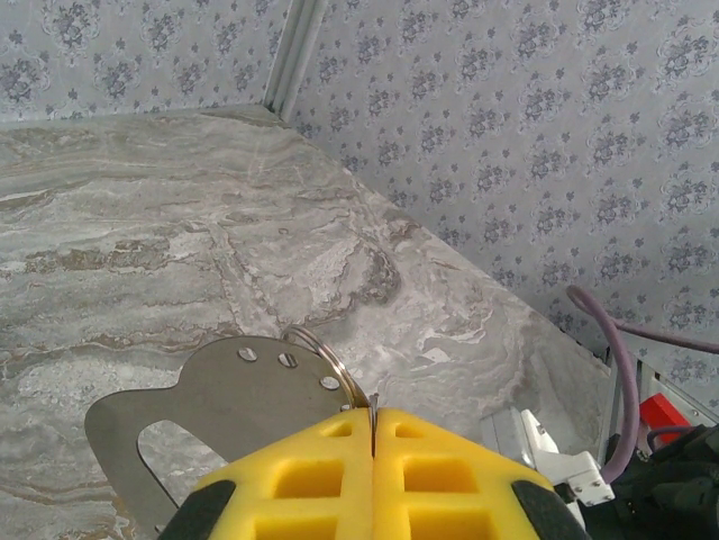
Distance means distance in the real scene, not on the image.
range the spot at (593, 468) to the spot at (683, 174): 51.4 cm
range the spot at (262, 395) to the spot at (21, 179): 46.1 cm
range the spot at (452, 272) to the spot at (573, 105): 28.9 cm
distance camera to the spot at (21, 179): 43.0 cm
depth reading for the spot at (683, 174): 57.5 cm
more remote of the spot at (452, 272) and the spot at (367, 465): the spot at (452, 272)
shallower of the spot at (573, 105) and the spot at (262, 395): the spot at (262, 395)
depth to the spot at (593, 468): 22.7 cm
